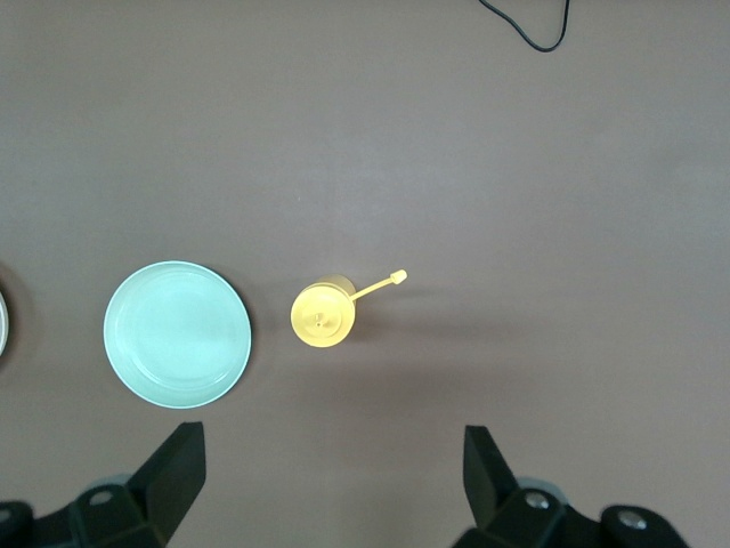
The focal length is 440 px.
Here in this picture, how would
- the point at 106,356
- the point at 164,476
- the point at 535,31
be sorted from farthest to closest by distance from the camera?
the point at 106,356
the point at 535,31
the point at 164,476

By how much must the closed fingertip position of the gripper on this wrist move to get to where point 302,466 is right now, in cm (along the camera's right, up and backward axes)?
(-8.1, -20.8, -45.5)

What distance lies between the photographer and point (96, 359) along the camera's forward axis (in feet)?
2.015

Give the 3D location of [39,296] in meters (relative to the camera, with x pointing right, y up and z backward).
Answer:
(-0.458, -0.028, -0.609)

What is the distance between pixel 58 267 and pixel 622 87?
2.604 ft

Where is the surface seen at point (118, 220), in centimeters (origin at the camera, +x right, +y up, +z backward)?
(-34.1, 7.5, -59.8)

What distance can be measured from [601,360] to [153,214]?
63.9 centimetres

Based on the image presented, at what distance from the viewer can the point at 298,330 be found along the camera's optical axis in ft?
1.420

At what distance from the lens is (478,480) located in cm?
12.7

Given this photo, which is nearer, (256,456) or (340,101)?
(340,101)

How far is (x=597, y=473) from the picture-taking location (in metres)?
0.608

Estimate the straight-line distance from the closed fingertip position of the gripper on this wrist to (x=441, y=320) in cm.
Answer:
44.6

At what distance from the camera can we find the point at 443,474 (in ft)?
2.014

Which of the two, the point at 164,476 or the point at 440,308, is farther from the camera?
the point at 440,308

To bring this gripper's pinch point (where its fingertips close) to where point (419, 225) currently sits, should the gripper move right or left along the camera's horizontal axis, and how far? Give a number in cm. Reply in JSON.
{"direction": "right", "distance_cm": 7.9}

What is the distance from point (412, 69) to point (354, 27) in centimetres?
9.2

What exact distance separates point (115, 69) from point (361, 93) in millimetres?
329

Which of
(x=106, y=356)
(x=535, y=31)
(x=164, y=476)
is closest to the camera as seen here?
(x=164, y=476)

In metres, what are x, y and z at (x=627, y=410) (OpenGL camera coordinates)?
(0.357, -0.184, -0.600)

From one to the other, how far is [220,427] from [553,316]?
19.05 inches

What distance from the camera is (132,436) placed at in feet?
2.041

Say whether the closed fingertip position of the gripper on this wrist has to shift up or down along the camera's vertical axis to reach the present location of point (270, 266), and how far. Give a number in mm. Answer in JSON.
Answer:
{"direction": "up", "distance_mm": 72}

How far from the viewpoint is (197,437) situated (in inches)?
5.69

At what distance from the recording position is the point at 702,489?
1.990ft

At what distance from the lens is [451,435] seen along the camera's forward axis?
0.609 meters

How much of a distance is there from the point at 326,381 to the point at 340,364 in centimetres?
3.1
